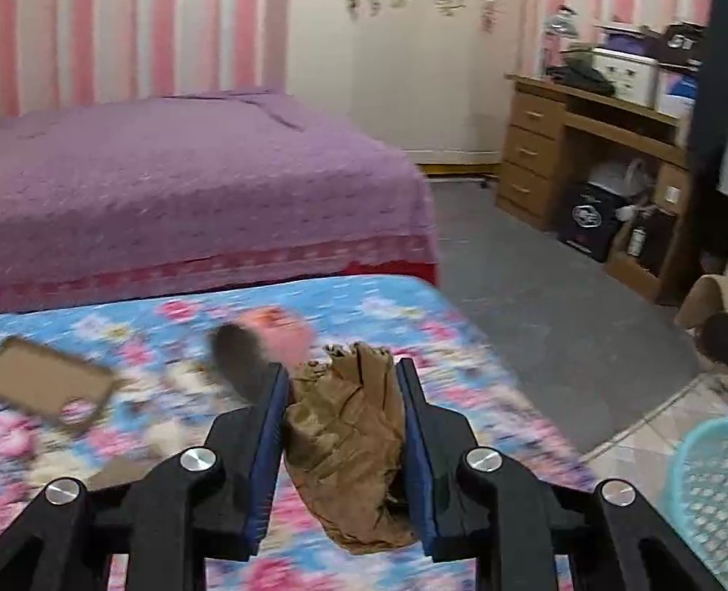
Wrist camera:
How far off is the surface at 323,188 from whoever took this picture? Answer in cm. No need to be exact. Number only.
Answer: 102
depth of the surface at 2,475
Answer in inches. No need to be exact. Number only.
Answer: 10
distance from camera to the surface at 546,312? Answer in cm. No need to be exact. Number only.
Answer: 147
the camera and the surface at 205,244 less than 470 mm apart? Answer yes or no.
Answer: no
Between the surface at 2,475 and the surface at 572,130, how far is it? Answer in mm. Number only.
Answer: 2243
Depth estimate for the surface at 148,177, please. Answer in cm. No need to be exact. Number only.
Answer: 90
